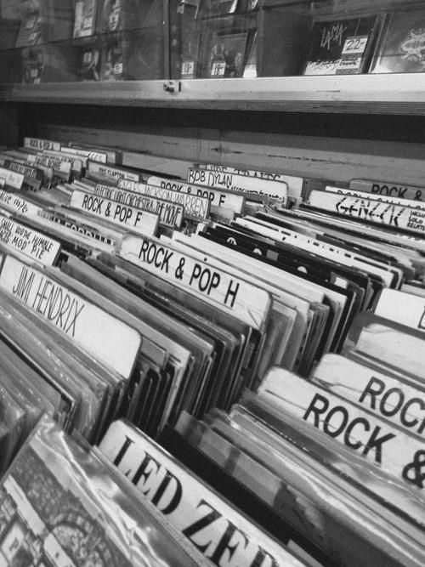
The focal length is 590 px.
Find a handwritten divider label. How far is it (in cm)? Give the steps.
Position in the image: (199, 278)
Opposite edges: (122, 240), (267, 312)
Size in the image = √((267 − 122)² + (312 − 240)²) = 162 px
Physical size ≈ 27.0 cm
Depth = focal length × physical size / size in the image = 590 × 27.0 / 162 = 98.3 cm
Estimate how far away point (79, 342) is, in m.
0.89
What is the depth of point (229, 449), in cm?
74.7
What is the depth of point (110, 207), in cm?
134.1
